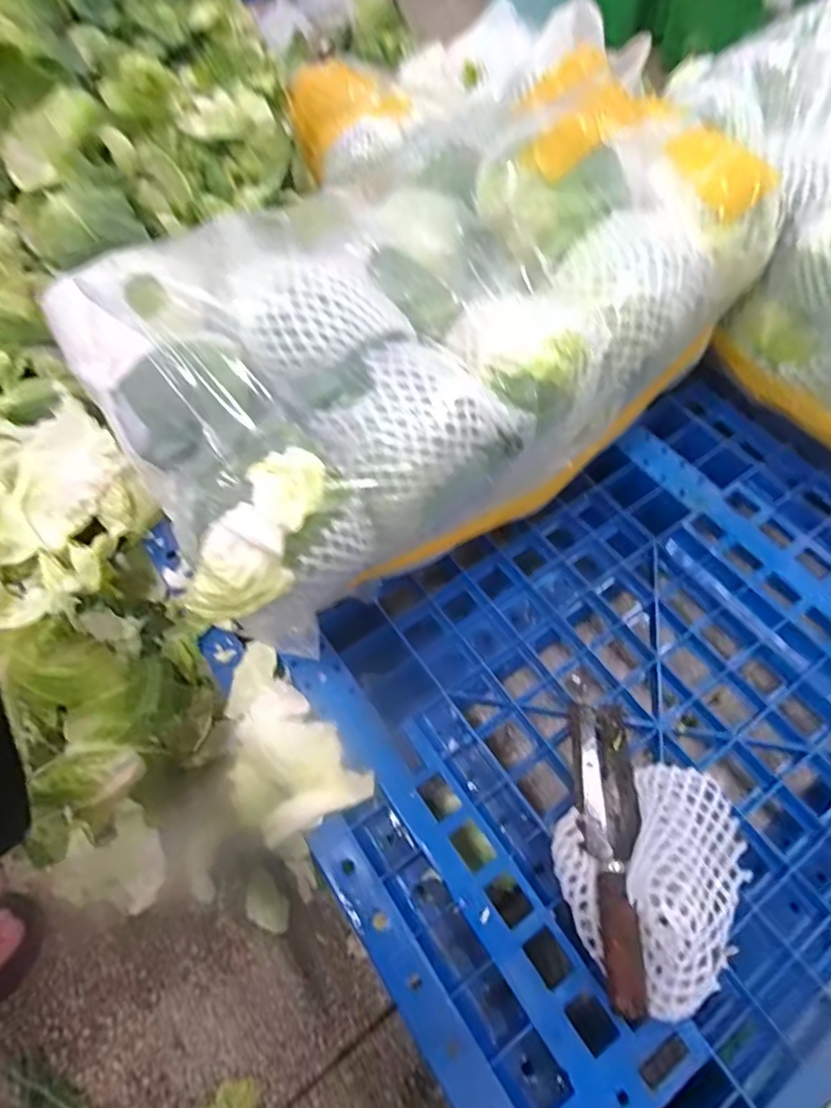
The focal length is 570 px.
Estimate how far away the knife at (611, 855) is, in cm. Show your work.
Edge pixels: (597, 708), (629, 1020)
True span across the view ≈ 28.2 cm
Span in pixels = sqrt((629 - 597)^2 + (1020 - 708)^2) = 314 px
Distance = focal length * true span / span in pixels = 570 * 28.2 / 314 = 51.2 cm
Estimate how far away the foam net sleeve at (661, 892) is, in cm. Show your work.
Edge pixels: (660, 764), (661, 1022)
True span across the view ≈ 21.4 cm
Span in pixels = sqrt((661 - 660)^2 + (1022 - 764)^2) = 258 px
Distance = focal length * true span / span in pixels = 570 * 21.4 / 258 = 47.3 cm
